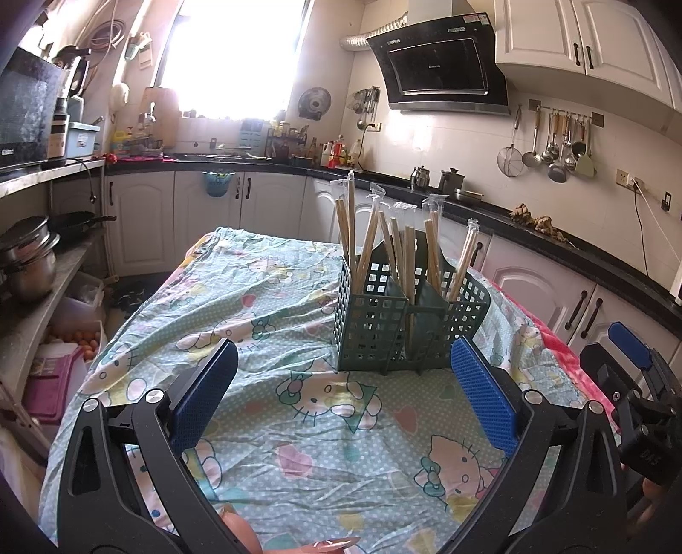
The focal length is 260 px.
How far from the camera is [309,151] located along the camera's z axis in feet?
6.46

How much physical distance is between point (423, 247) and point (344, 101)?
226.2cm

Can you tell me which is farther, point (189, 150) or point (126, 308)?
point (189, 150)

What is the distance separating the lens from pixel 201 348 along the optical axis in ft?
0.91

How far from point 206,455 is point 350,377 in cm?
17.9

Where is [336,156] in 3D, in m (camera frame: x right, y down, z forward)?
(-0.030, -0.854, 1.826)

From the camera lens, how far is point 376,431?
0.715 ft

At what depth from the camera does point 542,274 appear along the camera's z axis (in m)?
0.61

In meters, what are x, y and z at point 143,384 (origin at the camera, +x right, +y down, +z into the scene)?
(-0.207, 0.119, 0.199)

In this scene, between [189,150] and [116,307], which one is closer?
[116,307]

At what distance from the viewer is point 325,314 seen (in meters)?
0.40

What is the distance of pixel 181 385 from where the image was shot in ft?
0.23

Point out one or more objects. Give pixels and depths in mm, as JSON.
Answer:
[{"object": "green utensil caddy", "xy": [409, 315], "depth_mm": 275}, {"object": "cartoon-print tablecloth", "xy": [273, 306], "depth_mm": 396}]

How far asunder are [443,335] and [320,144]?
2.10 m

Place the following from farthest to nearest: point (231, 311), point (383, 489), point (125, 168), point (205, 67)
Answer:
point (205, 67) > point (125, 168) > point (231, 311) > point (383, 489)

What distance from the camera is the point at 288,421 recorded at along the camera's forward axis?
0.22m

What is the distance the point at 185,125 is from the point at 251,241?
1556 mm

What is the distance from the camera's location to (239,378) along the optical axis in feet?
0.81
